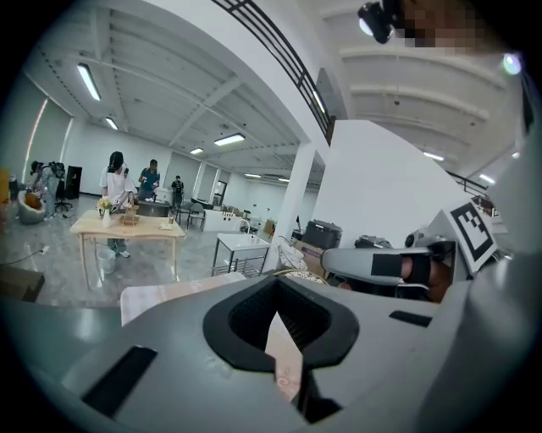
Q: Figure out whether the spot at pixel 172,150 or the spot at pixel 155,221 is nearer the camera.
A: spot at pixel 155,221
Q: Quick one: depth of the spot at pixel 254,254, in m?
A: 2.00
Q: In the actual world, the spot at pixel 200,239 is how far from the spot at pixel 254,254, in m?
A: 1.99
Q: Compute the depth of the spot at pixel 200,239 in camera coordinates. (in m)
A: 3.13
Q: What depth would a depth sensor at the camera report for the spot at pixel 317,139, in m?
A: 2.09
